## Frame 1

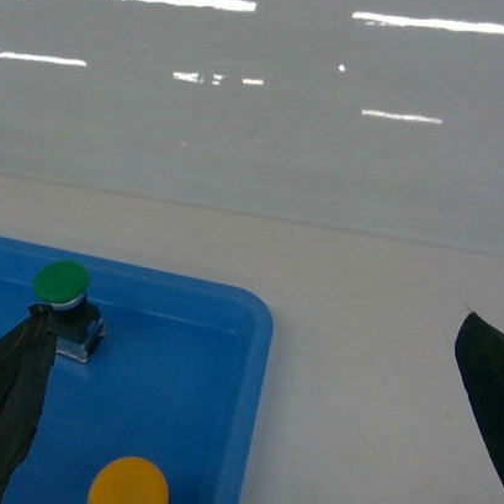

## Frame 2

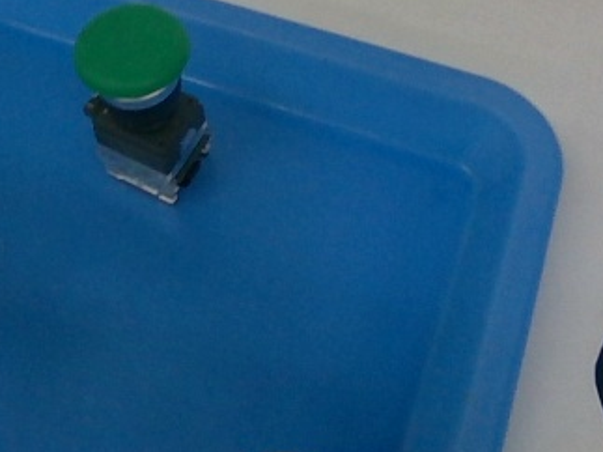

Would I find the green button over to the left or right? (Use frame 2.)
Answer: left
